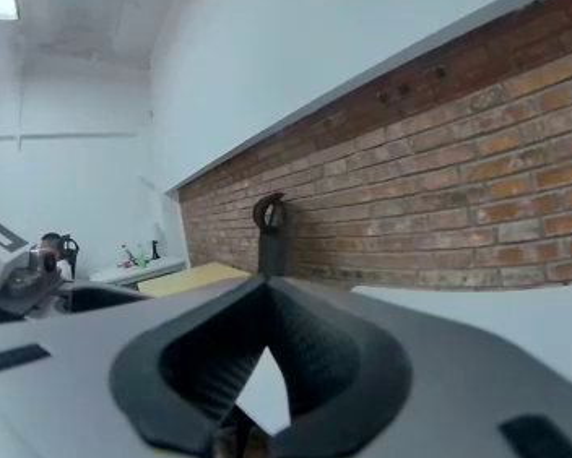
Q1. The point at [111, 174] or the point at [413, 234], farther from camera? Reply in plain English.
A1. The point at [111, 174] is farther.

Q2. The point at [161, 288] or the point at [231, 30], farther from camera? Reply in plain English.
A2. The point at [161, 288] is farther.

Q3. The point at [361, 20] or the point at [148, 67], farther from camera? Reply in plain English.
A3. The point at [148, 67] is farther.

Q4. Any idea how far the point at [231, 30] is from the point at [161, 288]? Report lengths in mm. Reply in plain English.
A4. ~1456 mm

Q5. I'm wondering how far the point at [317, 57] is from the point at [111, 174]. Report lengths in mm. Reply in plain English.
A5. Around 2137 mm, point to point.

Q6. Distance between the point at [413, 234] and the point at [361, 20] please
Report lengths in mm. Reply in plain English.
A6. I'd say 650 mm.

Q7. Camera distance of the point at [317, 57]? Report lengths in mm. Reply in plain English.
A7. Approximately 637 mm.

